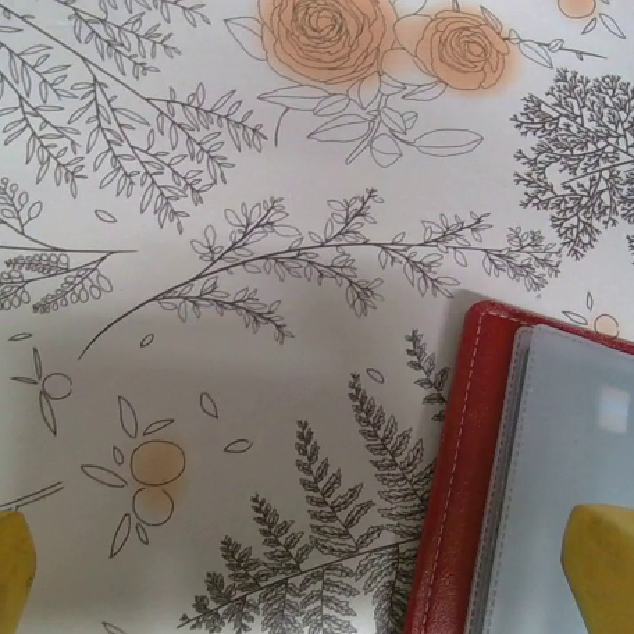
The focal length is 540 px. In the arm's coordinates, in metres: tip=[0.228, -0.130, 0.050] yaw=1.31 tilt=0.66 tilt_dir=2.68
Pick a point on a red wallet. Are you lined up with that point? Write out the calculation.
Red wallet: pixel (453, 524)
Going straight down, the gripper lands at: (274, 506)
Gap right in the picture ≈ 0.045 m
Gap up in the picture ≈ -0.006 m
Picture right, in the arm's axes = (cos(yaw), sin(yaw)) = (cos(1.31), sin(1.31)) = (0.258, 0.966)
Picture up, in the arm's axes = (-sin(yaw), cos(yaw)) = (-0.966, 0.258)
Move = gap right * picture right + gap up * picture up = 0.045 * (0.258, 0.966) + (-0.006) * (-0.966, 0.258) = (0.017, 0.042) m
Target = tip + move = (0.228, -0.130) + (0.017, 0.042) = (0.245, -0.088) m
Length of the move = sqrt(0.017^2 + 0.042^2) = 0.045 m
Lined up (within 0.02 m)? 0.045 >= 0.02, so no
